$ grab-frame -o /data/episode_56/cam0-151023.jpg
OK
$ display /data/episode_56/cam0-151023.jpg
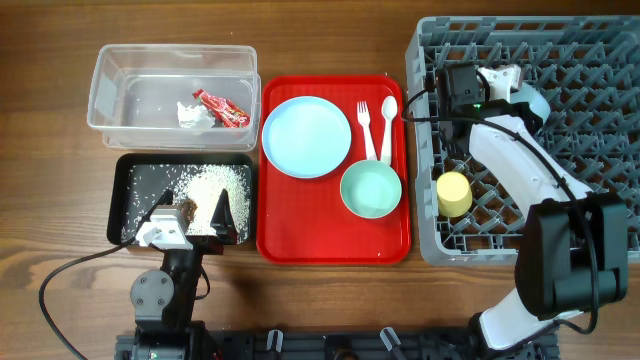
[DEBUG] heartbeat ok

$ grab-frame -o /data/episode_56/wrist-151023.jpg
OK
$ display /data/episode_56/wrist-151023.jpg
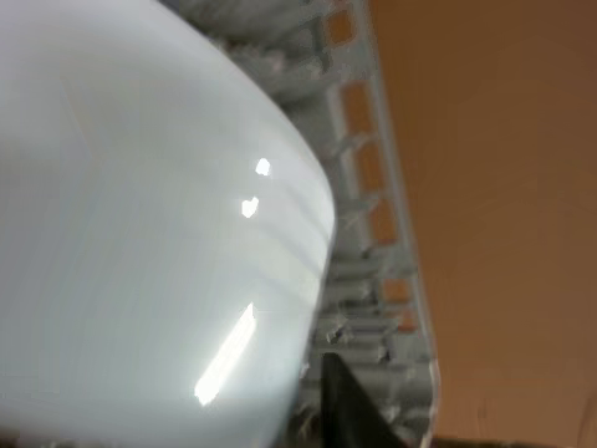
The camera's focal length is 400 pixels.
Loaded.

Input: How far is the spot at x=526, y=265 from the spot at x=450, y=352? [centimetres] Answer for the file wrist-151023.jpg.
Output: Best guess: 15.6 cm.
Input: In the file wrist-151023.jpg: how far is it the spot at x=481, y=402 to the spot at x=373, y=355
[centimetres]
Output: Just about 22.9 cm.
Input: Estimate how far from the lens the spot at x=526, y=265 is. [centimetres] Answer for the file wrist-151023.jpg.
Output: It's about 46.4 cm away.
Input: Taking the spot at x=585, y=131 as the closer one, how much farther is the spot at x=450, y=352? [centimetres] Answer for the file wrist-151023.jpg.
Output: 13.5 cm behind.
